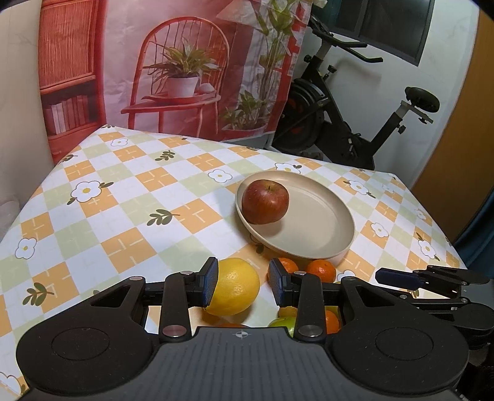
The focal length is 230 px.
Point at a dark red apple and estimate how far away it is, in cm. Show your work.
Location: (265, 199)
Edge pixels: (241, 201), (288, 201)
Size in pixels = 288 - 241 = 47 px
Physical size ~ 6.5 cm
Depth = focal length * physical size / size in pixels = 230 * 6.5 / 47 = 31.8 cm
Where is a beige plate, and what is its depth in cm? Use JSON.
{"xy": [316, 227], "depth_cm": 35.1}
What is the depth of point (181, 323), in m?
0.065
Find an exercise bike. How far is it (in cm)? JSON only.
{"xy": [302, 127], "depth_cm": 135.7}
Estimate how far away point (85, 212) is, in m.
0.281
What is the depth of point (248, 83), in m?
1.003
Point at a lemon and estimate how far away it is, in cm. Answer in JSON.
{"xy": [237, 287], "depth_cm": 20.3}
